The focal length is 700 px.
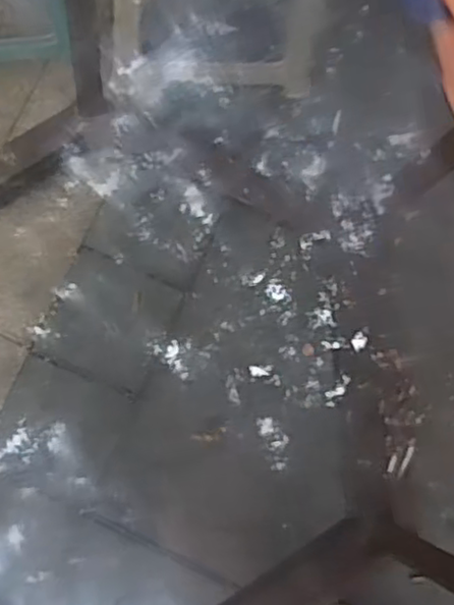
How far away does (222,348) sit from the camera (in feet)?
4.003

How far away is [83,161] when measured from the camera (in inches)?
47.00

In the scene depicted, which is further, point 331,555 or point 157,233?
point 157,233

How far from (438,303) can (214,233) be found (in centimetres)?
39.1

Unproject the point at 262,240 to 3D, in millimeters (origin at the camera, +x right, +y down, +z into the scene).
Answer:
(59, -110, 1248)

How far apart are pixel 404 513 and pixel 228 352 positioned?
0.380 meters

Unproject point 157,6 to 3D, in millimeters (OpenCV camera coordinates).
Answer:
(-112, -469, 1091)

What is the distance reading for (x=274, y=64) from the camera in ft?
3.849

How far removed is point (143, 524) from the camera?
1228 mm

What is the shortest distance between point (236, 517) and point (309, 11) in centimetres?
85.2

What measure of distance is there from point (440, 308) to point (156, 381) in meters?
0.494

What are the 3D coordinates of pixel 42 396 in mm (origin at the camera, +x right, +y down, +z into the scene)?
(-327, 165, 1206)

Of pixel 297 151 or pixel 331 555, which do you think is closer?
pixel 331 555

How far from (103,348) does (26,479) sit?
0.845 ft

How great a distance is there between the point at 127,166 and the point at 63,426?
1.537ft

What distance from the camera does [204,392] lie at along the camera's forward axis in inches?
48.30

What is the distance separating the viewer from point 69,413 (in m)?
1.219

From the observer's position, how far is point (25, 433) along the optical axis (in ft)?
3.907

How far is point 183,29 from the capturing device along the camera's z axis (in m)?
1.129

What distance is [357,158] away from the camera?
121.8cm

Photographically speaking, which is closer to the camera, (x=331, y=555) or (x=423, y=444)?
(x=331, y=555)
